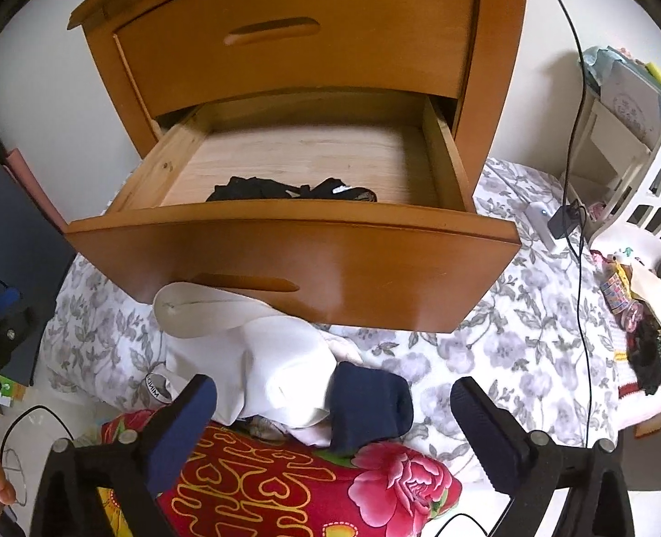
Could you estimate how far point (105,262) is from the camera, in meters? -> about 0.215 m
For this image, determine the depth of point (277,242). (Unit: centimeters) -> about 17.0 cm
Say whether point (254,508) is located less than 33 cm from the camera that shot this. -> yes
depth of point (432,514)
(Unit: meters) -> about 0.218 m
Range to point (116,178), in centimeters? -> about 85.8 cm
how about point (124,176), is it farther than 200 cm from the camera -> no
